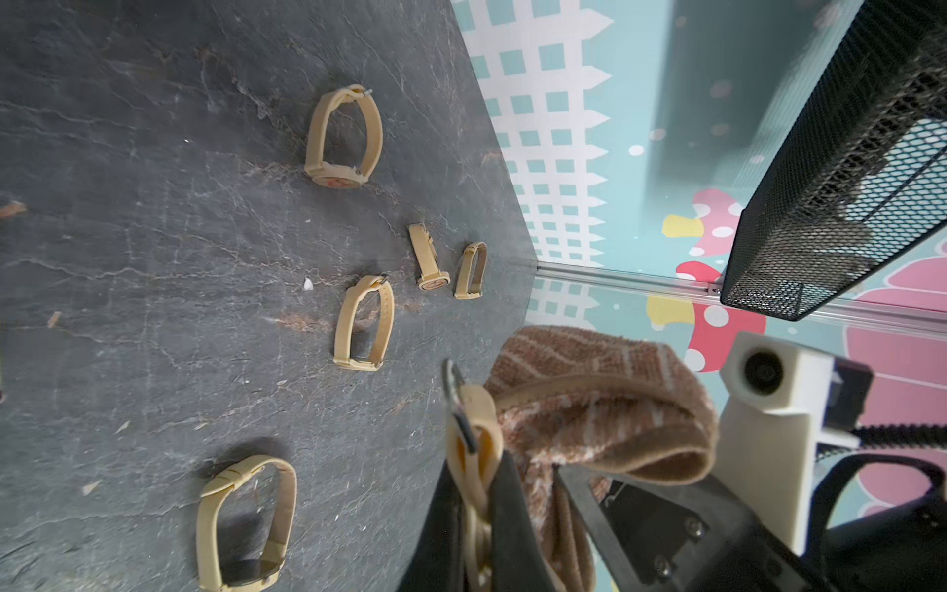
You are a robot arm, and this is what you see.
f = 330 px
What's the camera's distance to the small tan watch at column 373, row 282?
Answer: 289 mm
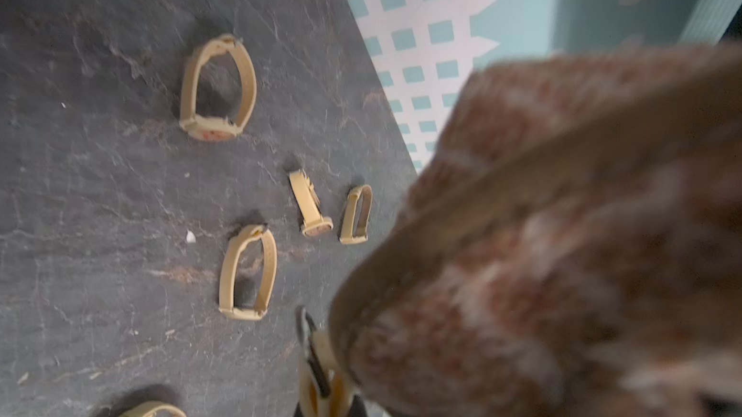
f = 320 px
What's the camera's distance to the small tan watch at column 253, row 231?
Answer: 312 mm
